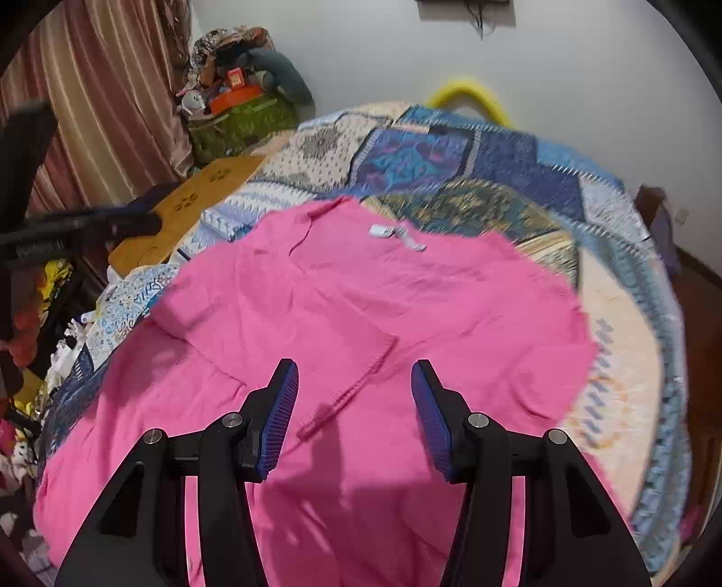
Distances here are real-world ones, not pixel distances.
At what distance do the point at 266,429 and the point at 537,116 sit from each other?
1382 mm

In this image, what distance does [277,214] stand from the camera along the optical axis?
0.301 m

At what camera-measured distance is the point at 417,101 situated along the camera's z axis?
1062 mm

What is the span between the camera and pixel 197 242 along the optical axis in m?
0.436

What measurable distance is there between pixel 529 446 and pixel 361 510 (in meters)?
0.105

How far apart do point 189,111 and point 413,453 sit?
6.347 feet

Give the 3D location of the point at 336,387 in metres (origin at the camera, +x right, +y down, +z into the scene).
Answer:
(-0.009, 0.051, 0.158)

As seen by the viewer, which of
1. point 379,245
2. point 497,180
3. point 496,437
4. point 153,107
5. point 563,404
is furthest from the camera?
point 153,107

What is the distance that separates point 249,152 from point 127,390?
92.4 centimetres

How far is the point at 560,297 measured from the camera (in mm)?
168

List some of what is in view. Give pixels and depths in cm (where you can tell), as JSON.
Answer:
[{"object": "green bag", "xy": [243, 122], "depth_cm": 114.1}, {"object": "brown cardboard sheet", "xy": [195, 207], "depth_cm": 59.4}, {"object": "striped curtain", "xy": [104, 104]}]

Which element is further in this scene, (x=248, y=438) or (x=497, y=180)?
(x=497, y=180)

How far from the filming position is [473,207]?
0.806 feet

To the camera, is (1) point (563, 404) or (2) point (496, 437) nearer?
(2) point (496, 437)

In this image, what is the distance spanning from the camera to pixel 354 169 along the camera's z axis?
18.19 inches

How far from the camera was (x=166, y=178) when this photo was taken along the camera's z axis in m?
1.297

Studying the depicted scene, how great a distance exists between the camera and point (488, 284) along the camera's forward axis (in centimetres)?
19.0

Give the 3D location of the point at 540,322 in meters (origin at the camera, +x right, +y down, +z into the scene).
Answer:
(0.129, 0.016, 0.159)
